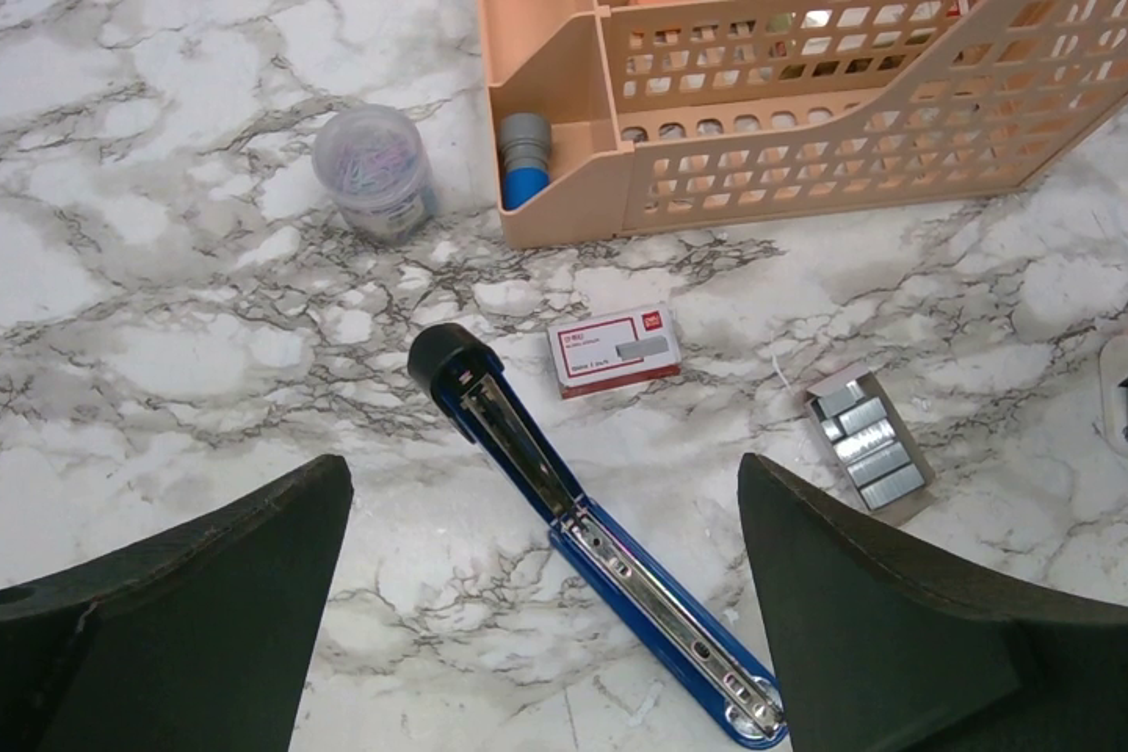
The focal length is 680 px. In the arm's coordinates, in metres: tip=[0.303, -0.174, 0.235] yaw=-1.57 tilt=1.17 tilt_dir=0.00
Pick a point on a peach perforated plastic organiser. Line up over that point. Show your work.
Peach perforated plastic organiser: pixel (741, 110)
Spot straight below the gripper: (551, 541)
Offset right in the image ≈ 0.116 m
Offset up in the image ≈ 0.262 m
Image right, in the arm's axes = (cos(yaw), sin(yaw)) = (cos(-1.57), sin(-1.57)) = (0.001, -1.000)
Image up, in the arm's axes = (-sin(yaw), cos(yaw)) = (1.000, 0.001)
Move = offset right × image right + offset up × image up = 0.116 × (0.001, -1.000) + 0.262 × (1.000, 0.001) = (0.262, -0.116) m
Goal = tip + move = (0.303, -0.174) + (0.262, -0.116) = (0.565, -0.290) m
Length of the move = √(0.262² + (-0.116)²) = 0.287 m
Lined up before moving (within 0.02 m)? 0.287 ≥ 0.02, so no
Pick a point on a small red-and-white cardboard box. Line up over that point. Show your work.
Small red-and-white cardboard box: pixel (616, 351)
Spot straight below the gripper: (551, 541)
Offset right in the image ≈ 0.034 m
Offset up in the image ≈ 0.100 m
Image right, in the arm's axes = (cos(yaw), sin(yaw)) = (cos(-1.57), sin(-1.57)) = (0.001, -1.000)
Image up, in the arm's axes = (-sin(yaw), cos(yaw)) = (1.000, 0.001)
Move = offset right × image right + offset up × image up = 0.034 × (0.001, -1.000) + 0.100 × (1.000, 0.001) = (0.100, -0.034) m
Goal = tip + move = (0.303, -0.174) + (0.100, -0.034) = (0.403, -0.208) m
Length of the move = √(0.100² + (-0.034)²) = 0.106 m
Lined up before moving (within 0.02 m)? 0.106 ≥ 0.02, so no
